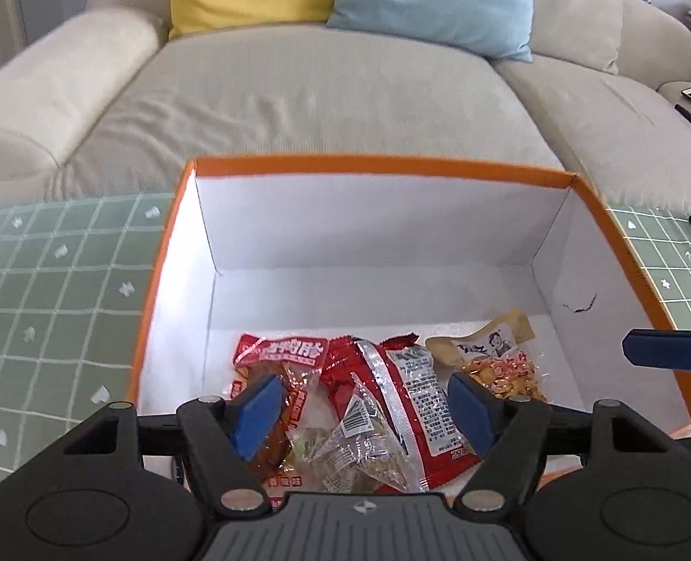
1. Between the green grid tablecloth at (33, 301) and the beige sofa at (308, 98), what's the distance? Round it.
around 0.42 m
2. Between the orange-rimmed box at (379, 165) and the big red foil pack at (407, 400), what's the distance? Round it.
around 0.15 m
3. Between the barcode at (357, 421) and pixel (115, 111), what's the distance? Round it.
around 0.59 m
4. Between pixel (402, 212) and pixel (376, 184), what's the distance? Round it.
around 0.03 m
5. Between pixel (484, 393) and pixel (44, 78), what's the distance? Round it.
around 0.75 m
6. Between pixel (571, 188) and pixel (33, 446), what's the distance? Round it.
around 0.46 m
